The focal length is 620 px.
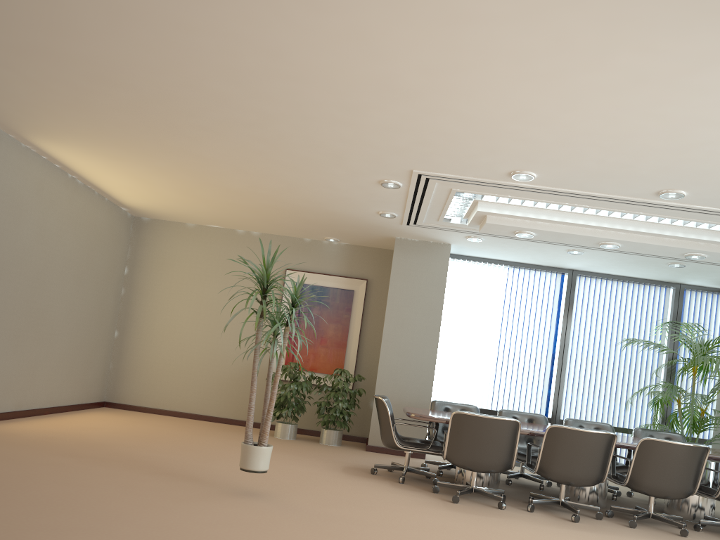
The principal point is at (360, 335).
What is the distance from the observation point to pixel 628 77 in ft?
12.1

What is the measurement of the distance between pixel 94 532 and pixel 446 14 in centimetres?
343

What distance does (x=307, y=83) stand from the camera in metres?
4.34

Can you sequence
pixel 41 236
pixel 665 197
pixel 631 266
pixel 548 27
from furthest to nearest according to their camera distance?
pixel 631 266 > pixel 41 236 > pixel 665 197 > pixel 548 27

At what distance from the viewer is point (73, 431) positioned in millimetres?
6912

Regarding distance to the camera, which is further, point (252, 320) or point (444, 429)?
point (252, 320)

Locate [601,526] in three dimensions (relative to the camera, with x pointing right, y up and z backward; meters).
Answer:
(2.18, -1.72, -5.61)

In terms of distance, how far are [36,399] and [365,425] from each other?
4551 millimetres

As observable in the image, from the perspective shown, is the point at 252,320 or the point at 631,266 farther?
the point at 252,320

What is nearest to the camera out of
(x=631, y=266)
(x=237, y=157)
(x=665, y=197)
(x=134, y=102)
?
(x=134, y=102)

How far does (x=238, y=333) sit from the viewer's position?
9697mm

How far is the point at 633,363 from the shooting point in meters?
9.38

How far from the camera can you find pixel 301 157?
19.4 feet

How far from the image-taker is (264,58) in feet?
13.3

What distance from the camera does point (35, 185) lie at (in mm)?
7057

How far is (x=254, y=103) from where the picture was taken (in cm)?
480

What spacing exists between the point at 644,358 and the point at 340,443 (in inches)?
187

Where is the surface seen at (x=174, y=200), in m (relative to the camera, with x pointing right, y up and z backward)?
(-2.52, 1.84, -8.42)

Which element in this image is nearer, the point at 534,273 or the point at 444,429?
the point at 444,429

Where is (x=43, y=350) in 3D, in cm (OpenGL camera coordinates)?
(-393, -18, -769)

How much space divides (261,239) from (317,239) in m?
0.88

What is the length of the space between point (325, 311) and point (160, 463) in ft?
14.4

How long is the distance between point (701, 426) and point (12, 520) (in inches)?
311
